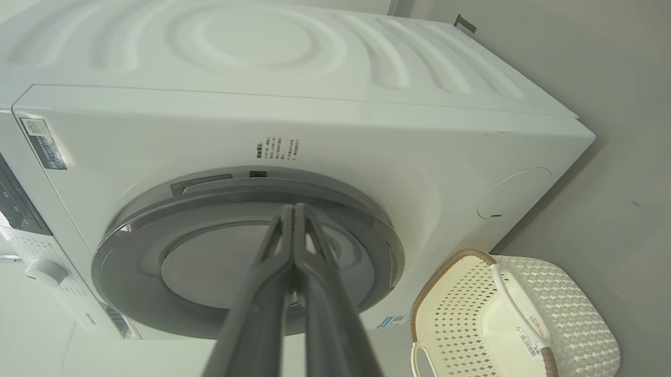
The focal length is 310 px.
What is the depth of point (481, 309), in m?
0.593
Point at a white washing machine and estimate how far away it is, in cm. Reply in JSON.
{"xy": [274, 56], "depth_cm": 42.9}
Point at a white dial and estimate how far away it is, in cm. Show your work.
Location: (47, 272)
Edges: (29, 263), (63, 280)
Apparent size = √((63 - 29)² + (280 - 263)²) = 38 px
Actual size ≈ 5.2 cm
Depth = focal length · actual size / apparent size = 310 · 5.2 / 38 = 42.4 cm
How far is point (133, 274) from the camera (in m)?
0.440
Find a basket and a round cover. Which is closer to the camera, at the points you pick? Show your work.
Basket: pixel (574, 319), depth ≈ 37.5 cm
Round cover: pixel (513, 193), depth ≈ 45.1 cm
Compare the depths: 37.5 < 45.1
Closer: basket
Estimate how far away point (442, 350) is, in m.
0.585
